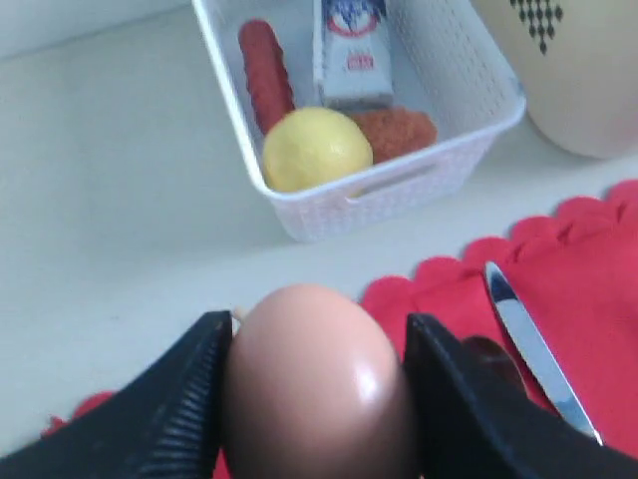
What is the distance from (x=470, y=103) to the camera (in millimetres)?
302

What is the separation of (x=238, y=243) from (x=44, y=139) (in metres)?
0.169

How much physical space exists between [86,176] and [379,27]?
227 millimetres

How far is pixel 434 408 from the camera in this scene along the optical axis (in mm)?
91

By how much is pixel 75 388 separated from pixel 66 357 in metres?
0.020

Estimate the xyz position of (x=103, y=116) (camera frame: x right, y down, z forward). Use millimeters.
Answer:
(-159, -75, 368)

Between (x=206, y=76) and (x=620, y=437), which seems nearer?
(x=620, y=437)

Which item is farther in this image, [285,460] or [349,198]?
[349,198]

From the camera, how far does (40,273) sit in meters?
0.323

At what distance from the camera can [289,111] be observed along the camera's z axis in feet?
1.086

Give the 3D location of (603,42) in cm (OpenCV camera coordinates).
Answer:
(14.5, -8.8, 25.0)

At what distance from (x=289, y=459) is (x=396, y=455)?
0.54 inches

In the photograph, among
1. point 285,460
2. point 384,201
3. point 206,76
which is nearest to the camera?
point 285,460

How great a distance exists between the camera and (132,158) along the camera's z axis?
35.3 centimetres

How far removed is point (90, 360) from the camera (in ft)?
0.985

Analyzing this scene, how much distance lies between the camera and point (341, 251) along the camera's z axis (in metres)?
0.320

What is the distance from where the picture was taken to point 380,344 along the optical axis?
9.8cm
